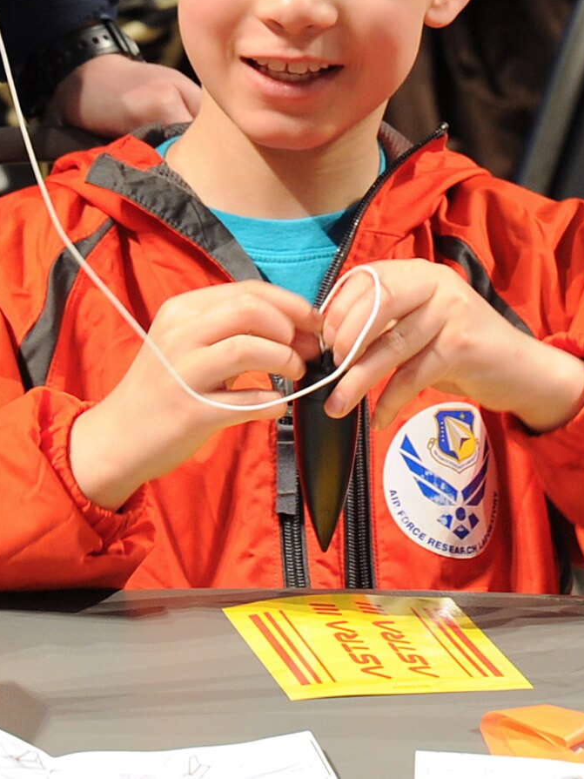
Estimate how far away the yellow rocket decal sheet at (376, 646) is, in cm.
126.7
